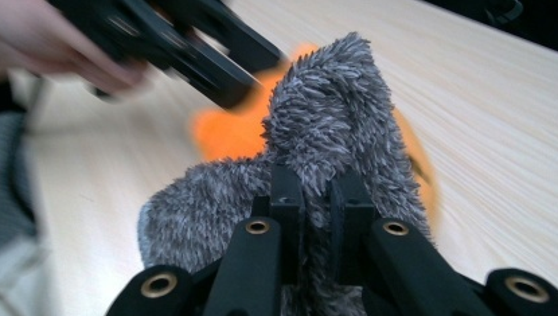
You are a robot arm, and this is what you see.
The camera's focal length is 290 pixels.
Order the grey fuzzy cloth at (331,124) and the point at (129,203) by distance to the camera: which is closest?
Between the grey fuzzy cloth at (331,124) and the point at (129,203), the lens is nearest to the grey fuzzy cloth at (331,124).

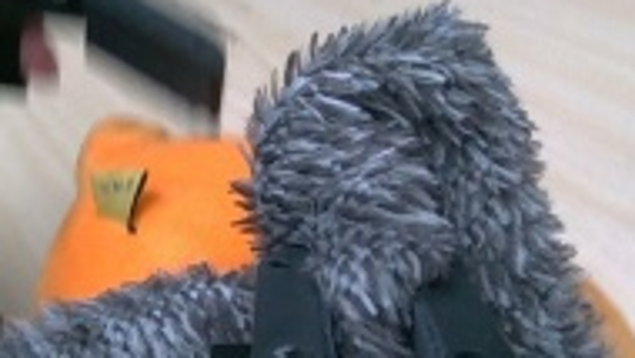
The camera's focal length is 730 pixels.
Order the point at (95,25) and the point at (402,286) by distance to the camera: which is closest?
Between the point at (95,25) and the point at (402,286), the lens is nearest to the point at (402,286).

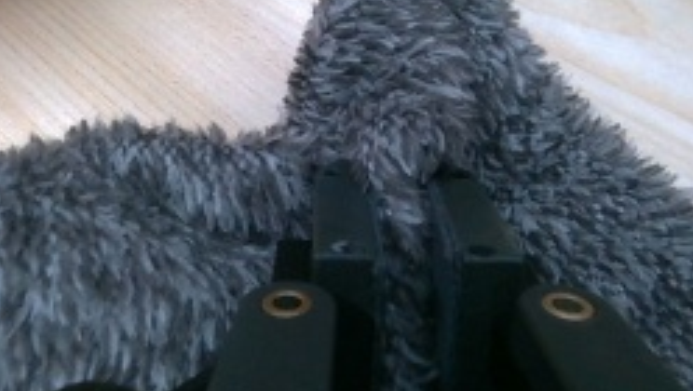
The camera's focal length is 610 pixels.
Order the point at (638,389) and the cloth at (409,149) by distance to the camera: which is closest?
Between the point at (638,389) and the cloth at (409,149), the lens is nearest to the point at (638,389).

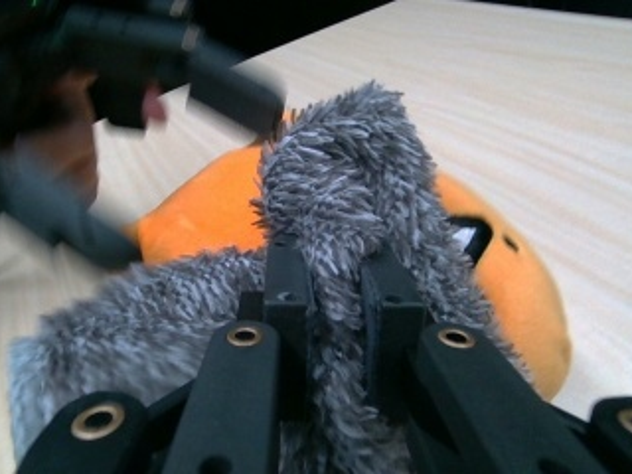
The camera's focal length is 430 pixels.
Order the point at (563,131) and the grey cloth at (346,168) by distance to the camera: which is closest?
Between the point at (563,131) and the grey cloth at (346,168), the lens is nearest to the grey cloth at (346,168).

